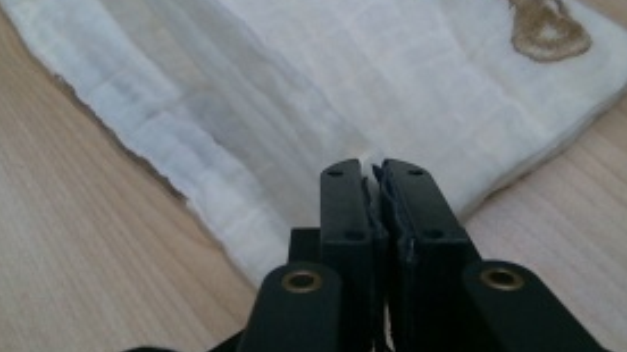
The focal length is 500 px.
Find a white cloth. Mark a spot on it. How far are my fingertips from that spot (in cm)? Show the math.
Where the fingertips would meet: at (367, 194), depth ≈ 11.2 cm
White cloth: at (228, 14), depth ≈ 16.1 cm
Forward = object depth - fingertip depth = 16.1 - 11.2 = 4.9 cm
Right of the fingertips ≈ -4.2 cm
Down from the fingertips ≈ -5.6 cm
Total distance = √(forward² + right² + down²) = √(4.9² + (-4.2)² + (-5.6)²) = 8.5 cm
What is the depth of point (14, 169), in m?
0.140
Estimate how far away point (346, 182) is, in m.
0.092
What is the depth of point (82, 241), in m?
0.131
